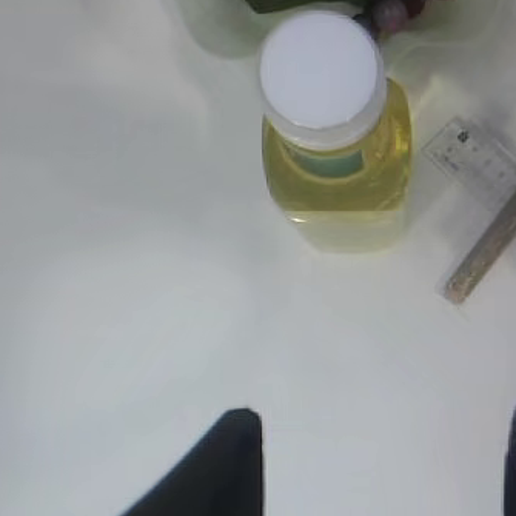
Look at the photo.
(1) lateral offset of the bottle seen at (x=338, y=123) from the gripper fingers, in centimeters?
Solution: left: 1.4 cm
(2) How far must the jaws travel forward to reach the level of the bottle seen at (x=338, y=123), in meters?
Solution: 0.130 m
